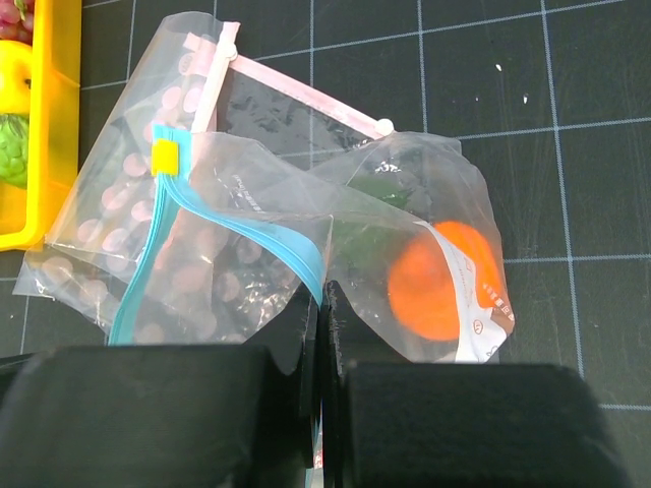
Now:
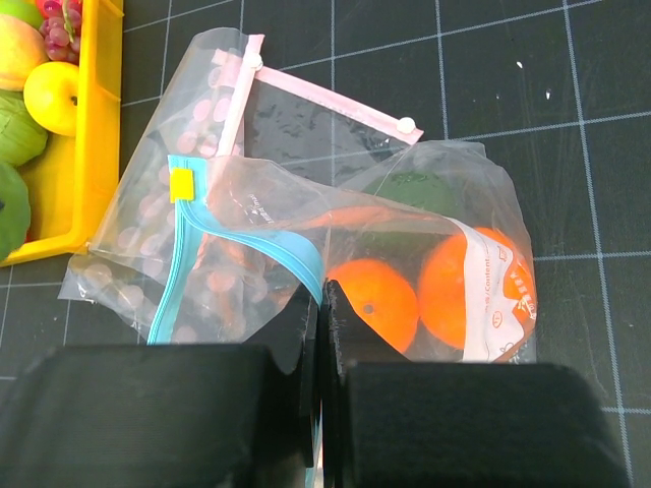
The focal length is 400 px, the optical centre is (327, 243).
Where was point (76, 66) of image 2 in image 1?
[29, 45]
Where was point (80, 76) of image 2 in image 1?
[34, 56]
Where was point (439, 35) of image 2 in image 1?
[421, 32]
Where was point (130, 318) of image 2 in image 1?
[93, 316]
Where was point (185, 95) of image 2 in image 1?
[153, 81]
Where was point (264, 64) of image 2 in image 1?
[239, 53]
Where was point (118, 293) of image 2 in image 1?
[80, 289]
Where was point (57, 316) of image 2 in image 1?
[14, 314]
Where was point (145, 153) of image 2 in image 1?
[109, 141]
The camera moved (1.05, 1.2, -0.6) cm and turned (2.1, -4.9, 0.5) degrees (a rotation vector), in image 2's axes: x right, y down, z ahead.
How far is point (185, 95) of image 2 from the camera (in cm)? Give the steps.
Same point in image 1: (153, 81)
Lens distortion: small
Without the rotation = (153, 81) rotated by (-2.1, 4.9, -0.5) degrees = (193, 104)
Shift in y = 104 - 95 = 9 px, too small to triangulate
Estimated depth: about 44.0 cm
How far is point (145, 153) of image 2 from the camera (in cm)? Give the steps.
Same point in image 1: (109, 141)
Lens distortion: small
Without the rotation = (109, 141) rotated by (-2.1, 4.9, -0.5) degrees = (152, 162)
Shift in y = 162 - 153 = 9 px, too small to triangulate
Estimated depth: about 43.1 cm
